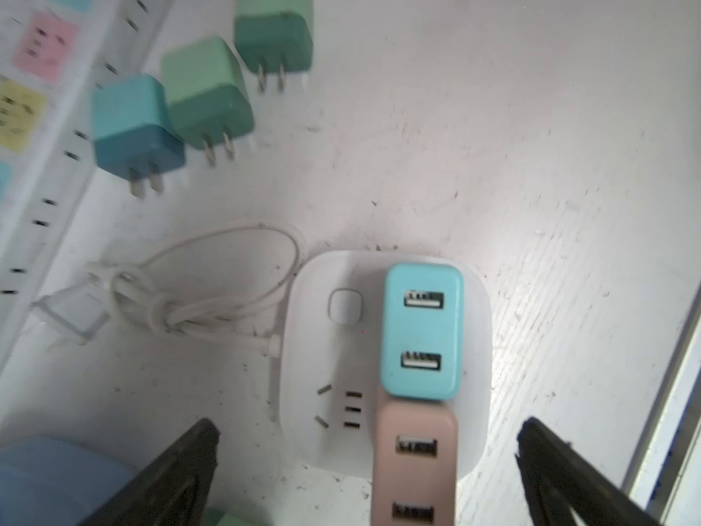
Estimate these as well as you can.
After applying np.flipud to the image, which would appear higher, the teal plug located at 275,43 or the blue socket block located at 423,296? The blue socket block.
Horizontally in the camera view, the space between the blue socket block located at 423,296 and the teal plug lies on which side of the teal plug, right or left? Right.
Moving straight from the camera at a steady speed, which of the blue socket block located at 423,296 or the teal plug would be reached later? The teal plug.
From the camera's viewpoint, should the blue socket block located at 423,296 be moved left or right to close the sideways gap to the teal plug? Left.
